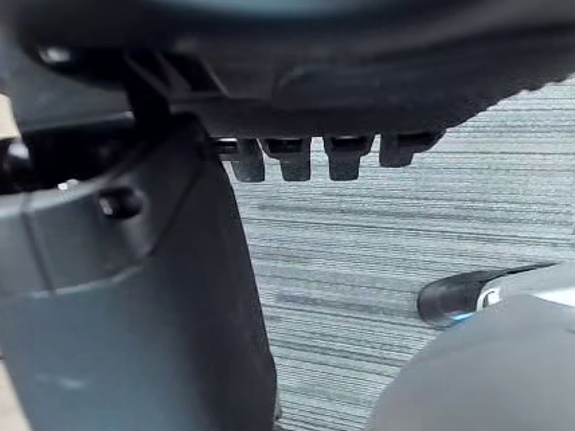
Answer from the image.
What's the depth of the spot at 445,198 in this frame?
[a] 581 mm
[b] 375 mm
a
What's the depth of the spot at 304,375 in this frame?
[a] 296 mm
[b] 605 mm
b
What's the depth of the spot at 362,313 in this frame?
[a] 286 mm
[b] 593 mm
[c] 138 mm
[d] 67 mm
b
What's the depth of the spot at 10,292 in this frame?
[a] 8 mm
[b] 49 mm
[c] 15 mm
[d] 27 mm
b
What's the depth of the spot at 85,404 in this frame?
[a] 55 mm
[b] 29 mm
a
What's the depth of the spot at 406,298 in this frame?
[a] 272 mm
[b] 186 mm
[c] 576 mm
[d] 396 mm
c
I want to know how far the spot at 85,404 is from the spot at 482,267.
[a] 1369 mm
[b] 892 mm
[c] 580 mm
c
